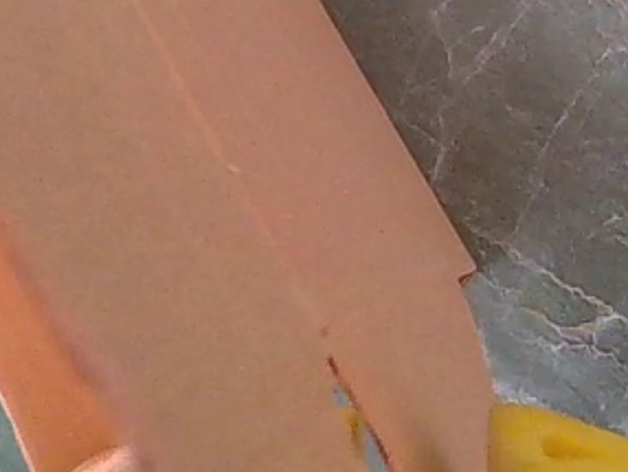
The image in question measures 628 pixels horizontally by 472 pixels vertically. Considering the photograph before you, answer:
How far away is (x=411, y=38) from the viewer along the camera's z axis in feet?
0.683

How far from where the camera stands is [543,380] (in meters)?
0.205

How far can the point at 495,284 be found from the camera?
0.207 m

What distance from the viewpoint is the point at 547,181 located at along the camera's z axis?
199 mm

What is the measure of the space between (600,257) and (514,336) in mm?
28

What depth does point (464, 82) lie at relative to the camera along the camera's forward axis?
0.669ft

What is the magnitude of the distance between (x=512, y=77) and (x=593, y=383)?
74 millimetres

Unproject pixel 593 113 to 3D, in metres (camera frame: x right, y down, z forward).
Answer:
(0.065, -0.028, 0.192)

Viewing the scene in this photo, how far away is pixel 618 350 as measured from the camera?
19.7cm

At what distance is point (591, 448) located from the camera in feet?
0.265

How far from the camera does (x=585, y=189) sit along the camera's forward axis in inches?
7.70

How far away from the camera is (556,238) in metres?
0.200

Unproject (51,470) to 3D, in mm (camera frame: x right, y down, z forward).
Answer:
(-60, 54, 217)

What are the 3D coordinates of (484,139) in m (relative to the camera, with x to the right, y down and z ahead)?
(0.041, -0.023, 0.204)
